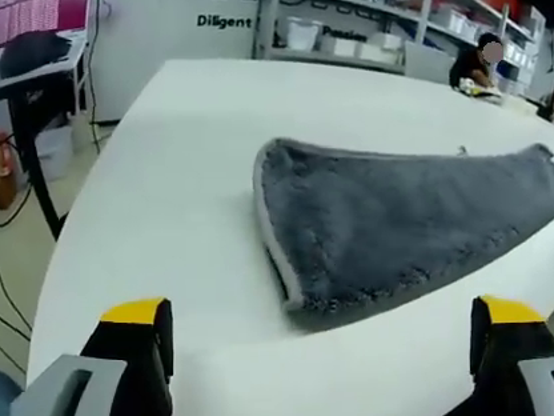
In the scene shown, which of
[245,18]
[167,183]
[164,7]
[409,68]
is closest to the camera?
[167,183]

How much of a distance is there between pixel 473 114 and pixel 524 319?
933 mm

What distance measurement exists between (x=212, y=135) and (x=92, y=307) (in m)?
0.272

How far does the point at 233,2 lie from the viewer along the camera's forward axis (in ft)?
6.903

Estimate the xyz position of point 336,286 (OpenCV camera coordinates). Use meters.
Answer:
(0.035, 0.049, 0.167)

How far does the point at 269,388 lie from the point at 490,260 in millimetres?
211

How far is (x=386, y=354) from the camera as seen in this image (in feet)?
0.452

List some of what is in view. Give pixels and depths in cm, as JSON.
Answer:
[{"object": "dark grey fluffy towel", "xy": [401, 226], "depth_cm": 21.6}, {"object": "white table", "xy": [155, 206], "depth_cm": 23.2}]

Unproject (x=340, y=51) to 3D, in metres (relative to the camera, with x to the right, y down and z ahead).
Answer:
(0.528, -1.380, 2.181)

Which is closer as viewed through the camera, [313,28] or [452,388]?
[452,388]

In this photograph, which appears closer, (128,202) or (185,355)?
(185,355)

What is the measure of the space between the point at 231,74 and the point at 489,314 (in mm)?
816

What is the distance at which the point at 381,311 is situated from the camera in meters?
0.163

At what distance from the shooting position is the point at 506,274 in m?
0.182

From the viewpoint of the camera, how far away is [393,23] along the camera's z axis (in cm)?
251.4

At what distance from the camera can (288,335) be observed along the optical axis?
149 mm

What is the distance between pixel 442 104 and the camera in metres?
0.761

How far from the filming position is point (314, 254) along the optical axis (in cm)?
18.7
